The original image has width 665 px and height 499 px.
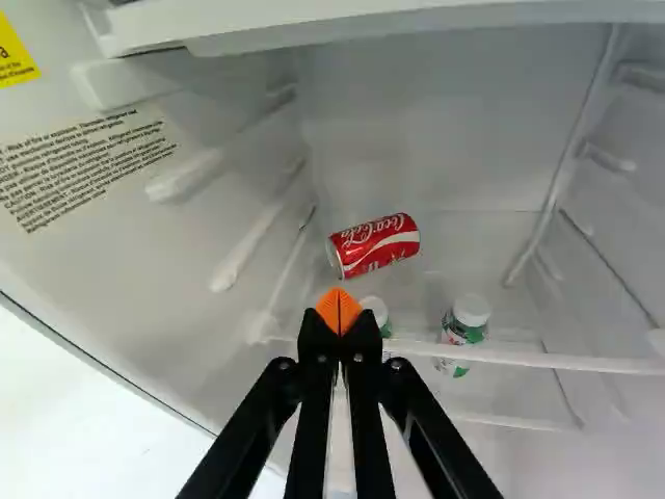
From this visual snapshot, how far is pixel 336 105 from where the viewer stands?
1.140ft

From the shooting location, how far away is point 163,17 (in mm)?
101

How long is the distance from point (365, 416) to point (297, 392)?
0.125 ft

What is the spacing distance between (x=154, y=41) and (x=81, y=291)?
121 millimetres

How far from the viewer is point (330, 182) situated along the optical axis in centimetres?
41.9

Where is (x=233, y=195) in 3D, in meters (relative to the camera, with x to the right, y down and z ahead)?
(-0.098, -0.058, 0.221)

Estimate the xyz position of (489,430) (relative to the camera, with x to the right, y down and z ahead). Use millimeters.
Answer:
(304, 352, 509)

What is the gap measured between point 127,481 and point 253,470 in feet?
2.24

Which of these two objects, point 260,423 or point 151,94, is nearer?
point 260,423

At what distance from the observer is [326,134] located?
1.225 feet

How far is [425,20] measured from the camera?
10.0 centimetres

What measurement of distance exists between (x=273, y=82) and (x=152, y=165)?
0.20m

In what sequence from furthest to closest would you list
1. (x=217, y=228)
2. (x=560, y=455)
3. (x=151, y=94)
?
(x=560, y=455) > (x=217, y=228) > (x=151, y=94)

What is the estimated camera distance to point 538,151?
0.34m

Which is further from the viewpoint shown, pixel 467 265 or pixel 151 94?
pixel 467 265

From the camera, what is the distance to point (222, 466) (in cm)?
8.2

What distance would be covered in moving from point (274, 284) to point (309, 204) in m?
0.16

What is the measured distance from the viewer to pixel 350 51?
12.07 inches

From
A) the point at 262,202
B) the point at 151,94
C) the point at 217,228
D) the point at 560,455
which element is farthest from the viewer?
the point at 560,455

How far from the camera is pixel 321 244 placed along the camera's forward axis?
46.9 cm

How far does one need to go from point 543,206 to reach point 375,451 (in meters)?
0.44

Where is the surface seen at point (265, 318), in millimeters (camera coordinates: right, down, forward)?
(-86, 65, 277)

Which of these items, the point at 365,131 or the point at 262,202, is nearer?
the point at 262,202
